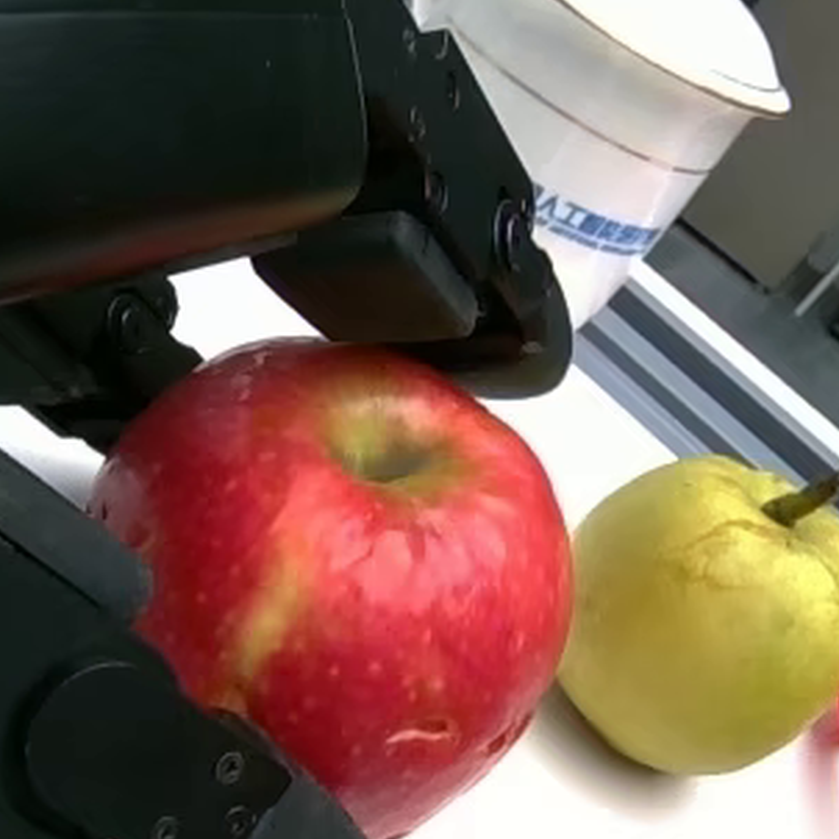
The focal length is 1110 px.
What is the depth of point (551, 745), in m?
0.217
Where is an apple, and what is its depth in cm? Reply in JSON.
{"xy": [351, 537], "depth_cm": 12.1}
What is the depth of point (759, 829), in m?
0.230
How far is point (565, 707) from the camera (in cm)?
22.9
